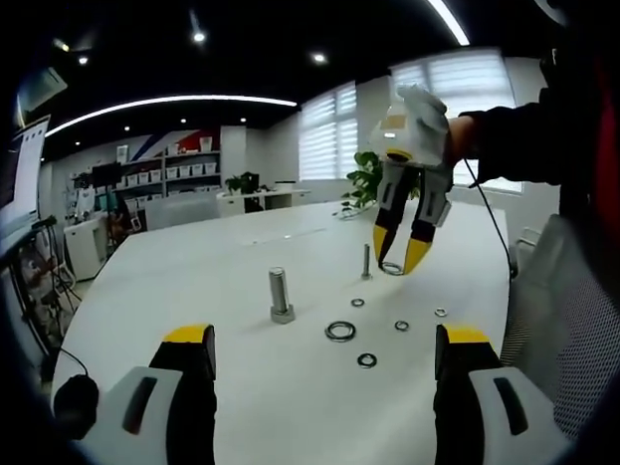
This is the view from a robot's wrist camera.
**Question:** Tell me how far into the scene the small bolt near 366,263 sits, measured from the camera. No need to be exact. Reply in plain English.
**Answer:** Measured from the camera, the small bolt near 366,263 is 0.34 m away.

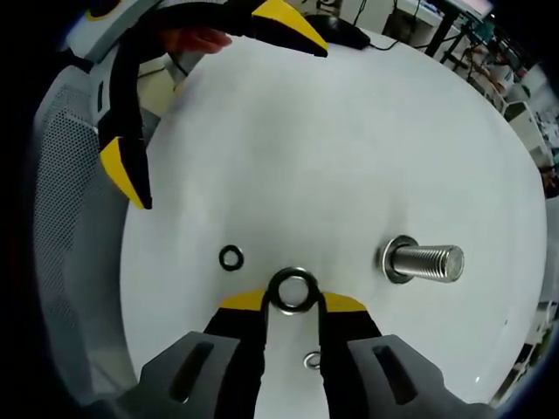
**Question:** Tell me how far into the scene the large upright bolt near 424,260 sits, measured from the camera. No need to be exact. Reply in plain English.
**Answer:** Measured from the camera, the large upright bolt near 424,260 is 0.08 m away.

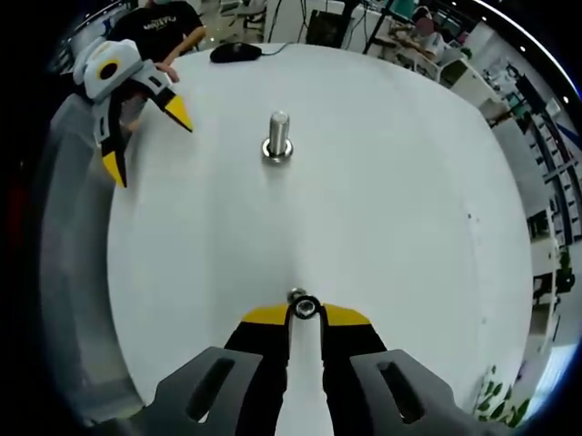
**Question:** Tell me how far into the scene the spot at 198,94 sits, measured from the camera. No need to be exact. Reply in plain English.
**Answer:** Measured from the camera, the spot at 198,94 is 0.24 m away.

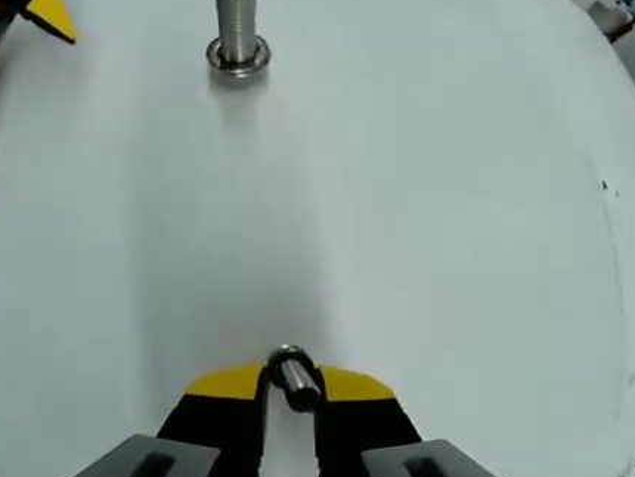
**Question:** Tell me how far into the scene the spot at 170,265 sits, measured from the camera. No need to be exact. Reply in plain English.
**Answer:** Measured from the camera, the spot at 170,265 is 0.13 m away.

